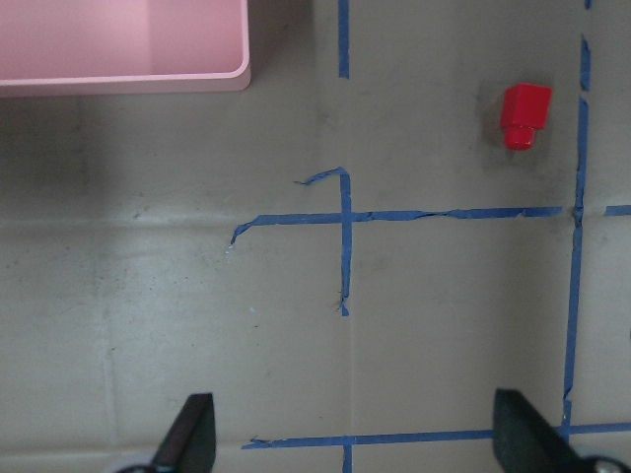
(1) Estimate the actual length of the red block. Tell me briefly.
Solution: Probably 6.0cm.
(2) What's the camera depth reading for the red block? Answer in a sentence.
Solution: It's about 42.2cm away.
